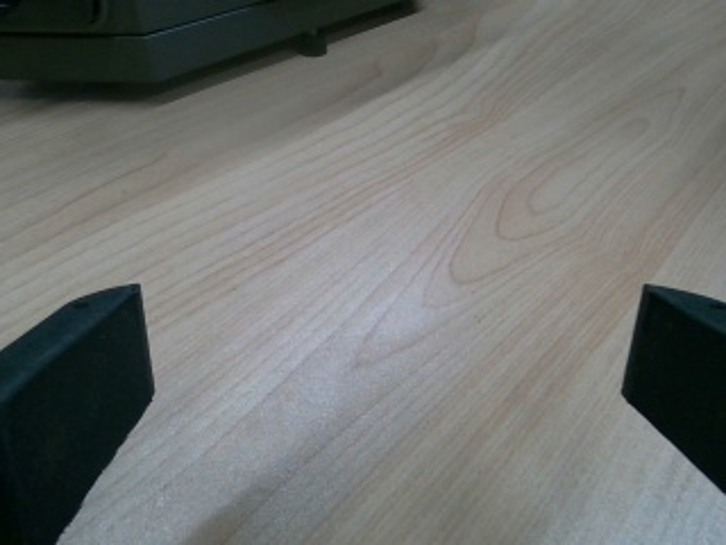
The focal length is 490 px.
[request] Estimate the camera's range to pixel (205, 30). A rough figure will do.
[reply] 18 cm
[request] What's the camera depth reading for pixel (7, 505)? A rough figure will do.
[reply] 5 cm
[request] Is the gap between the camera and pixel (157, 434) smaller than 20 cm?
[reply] yes
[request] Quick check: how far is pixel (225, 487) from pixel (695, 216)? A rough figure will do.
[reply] 16 cm
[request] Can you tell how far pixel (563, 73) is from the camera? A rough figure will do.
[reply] 23 cm
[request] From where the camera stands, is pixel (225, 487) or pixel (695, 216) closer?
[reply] pixel (225, 487)
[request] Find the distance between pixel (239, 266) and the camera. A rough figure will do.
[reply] 14 cm
